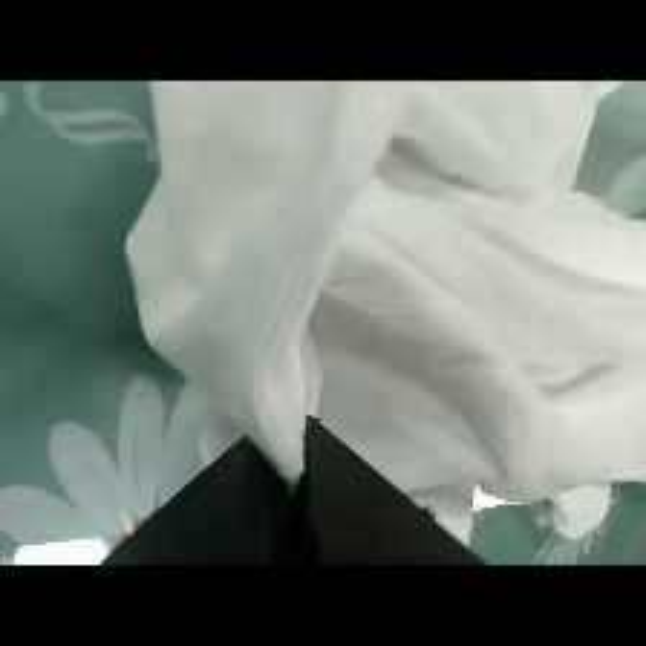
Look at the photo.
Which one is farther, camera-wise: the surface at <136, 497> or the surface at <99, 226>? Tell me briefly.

The surface at <136, 497> is more distant.

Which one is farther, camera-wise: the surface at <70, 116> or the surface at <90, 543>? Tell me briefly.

The surface at <90, 543> is more distant.

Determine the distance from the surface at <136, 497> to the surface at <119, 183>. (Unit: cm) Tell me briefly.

approx 8.7cm

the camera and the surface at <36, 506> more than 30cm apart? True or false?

False

